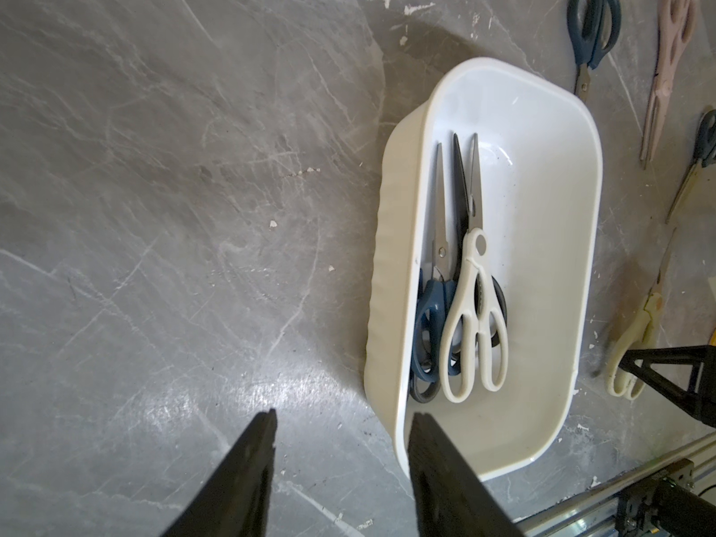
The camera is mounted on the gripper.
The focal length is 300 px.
In the real scene, the spot at pixel <542, 478> and the spot at pixel <54, 99> are separated by 20.2 in, point to point.
The Euclidean distance from the spot at pixel <533, 379> to the spot at pixel <362, 93> measures 10.0 in.
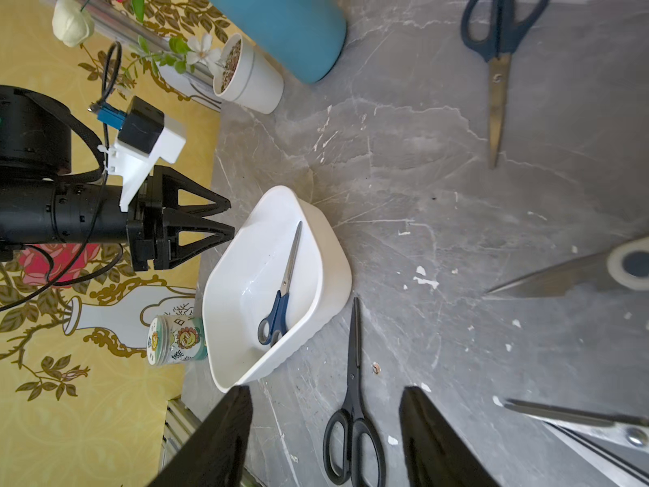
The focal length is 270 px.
In the real scene, the spot at pixel <39, 147> and the spot at pixel <501, 33> are separated by 15.7 in, point to point.
The Euclidean distance from the spot at pixel <48, 360> to the spot at pixel <232, 172> measures 17.8 in.
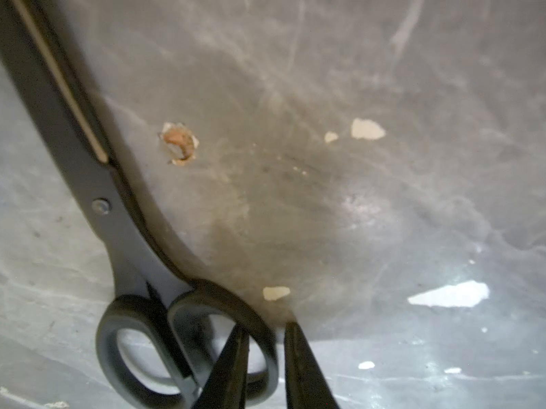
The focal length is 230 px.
In the real scene, the spot at pixel <494, 326> and the spot at pixel <46, 236> are separated by 6.4 in, point to point.
The Euclidean distance from the spot at pixel <455, 276> to the spot at pixel <399, 356> measures 1.6 in.
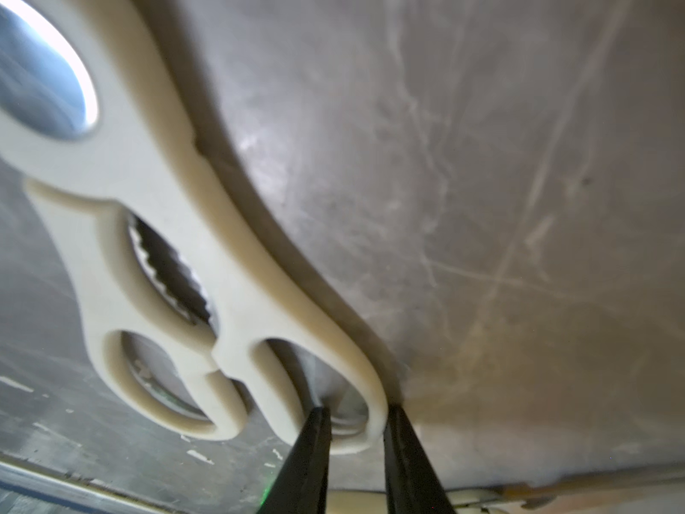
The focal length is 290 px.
In the real scene, the spot at pixel <439, 375> and the spot at pixel <61, 404> are separated by 5.7 in, point to point.
The Euclidean distance from the spot at pixel <388, 340> to the spot at pixel <329, 420> measures 1.6 in.
